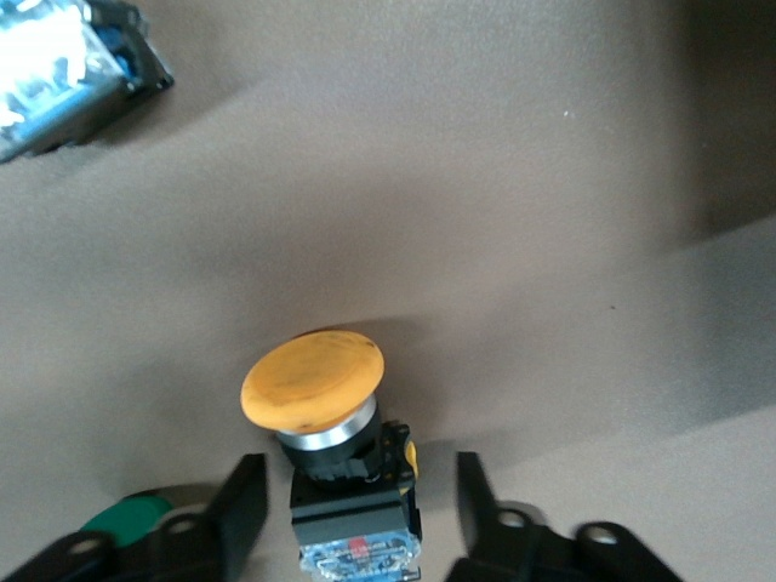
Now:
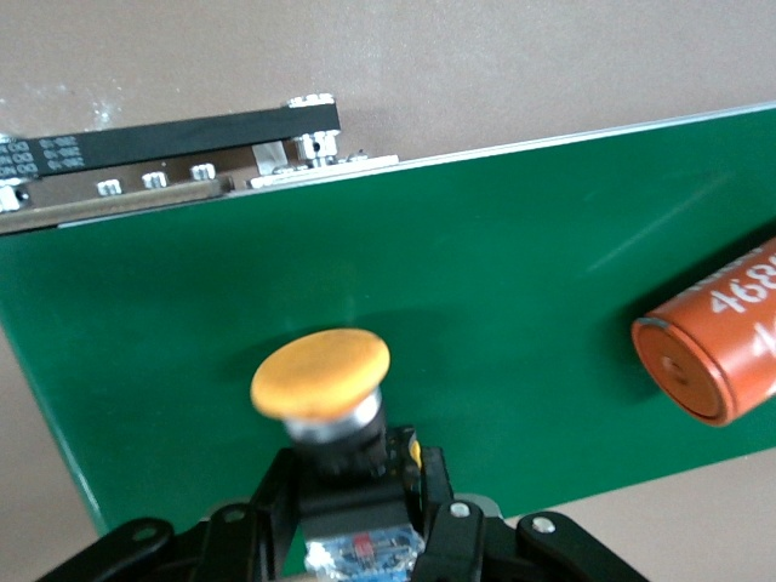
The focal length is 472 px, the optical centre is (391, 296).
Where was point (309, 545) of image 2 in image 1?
moved
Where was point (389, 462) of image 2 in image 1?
moved
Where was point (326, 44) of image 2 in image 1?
out of view
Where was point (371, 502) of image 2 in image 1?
moved
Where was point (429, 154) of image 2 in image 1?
out of view
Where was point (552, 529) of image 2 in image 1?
on the gripper
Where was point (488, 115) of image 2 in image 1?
out of view
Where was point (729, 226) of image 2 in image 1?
out of view
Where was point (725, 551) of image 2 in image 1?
out of view
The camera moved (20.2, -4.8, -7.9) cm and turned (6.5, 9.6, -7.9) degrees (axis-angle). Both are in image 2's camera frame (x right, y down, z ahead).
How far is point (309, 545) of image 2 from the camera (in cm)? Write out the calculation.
Match in image 1: it moved, so can't triangulate
Depth by eye: about 14.0 cm
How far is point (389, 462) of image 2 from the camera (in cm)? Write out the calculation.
Match in image 1: it moved, so can't triangulate
Depth by eye: about 14.9 cm
